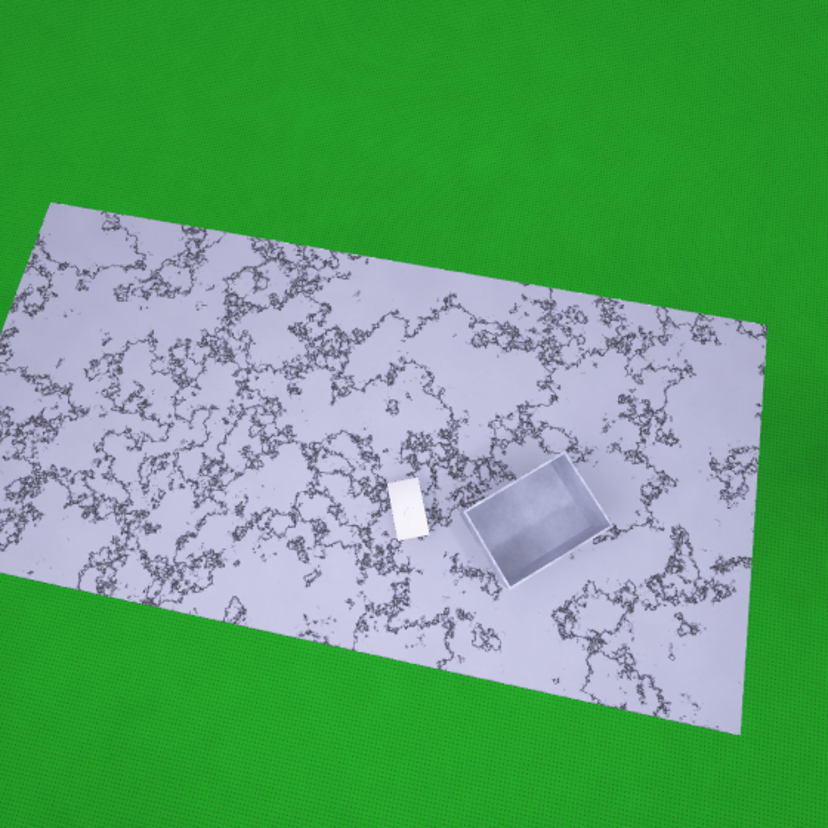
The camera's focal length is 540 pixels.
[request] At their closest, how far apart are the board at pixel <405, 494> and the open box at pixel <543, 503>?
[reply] approximately 56 millimeters
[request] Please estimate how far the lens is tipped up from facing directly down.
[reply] approximately 12°
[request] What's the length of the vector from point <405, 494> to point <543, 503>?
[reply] approximately 232 millimeters
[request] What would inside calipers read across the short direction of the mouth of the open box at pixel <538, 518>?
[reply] approximately 124 millimeters
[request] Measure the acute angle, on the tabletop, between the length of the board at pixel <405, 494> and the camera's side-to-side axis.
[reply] approximately 79°
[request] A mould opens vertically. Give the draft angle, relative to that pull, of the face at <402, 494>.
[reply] approximately 90°
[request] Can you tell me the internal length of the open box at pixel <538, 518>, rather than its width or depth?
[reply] approximately 175 millimeters
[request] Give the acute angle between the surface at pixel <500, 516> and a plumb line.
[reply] approximately 90°
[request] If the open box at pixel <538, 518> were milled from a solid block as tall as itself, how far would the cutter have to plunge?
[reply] approximately 99 millimeters
